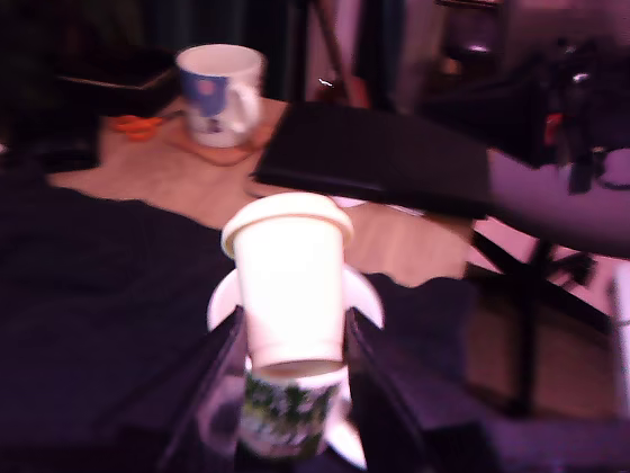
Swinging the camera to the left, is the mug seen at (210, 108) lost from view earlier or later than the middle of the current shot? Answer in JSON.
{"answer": "later"}
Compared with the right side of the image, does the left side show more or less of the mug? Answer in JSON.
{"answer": "more"}
